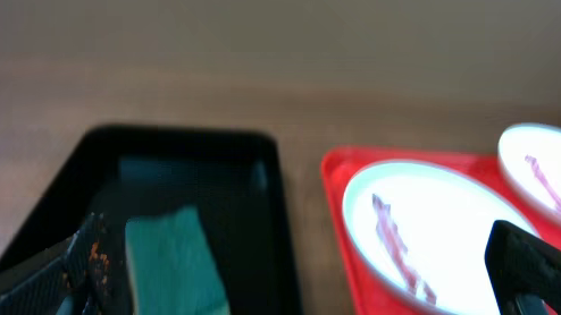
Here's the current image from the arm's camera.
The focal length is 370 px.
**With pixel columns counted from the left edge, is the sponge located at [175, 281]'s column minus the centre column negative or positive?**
negative

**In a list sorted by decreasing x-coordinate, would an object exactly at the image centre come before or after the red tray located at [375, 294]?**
after

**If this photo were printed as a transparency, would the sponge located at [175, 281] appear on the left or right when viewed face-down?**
right

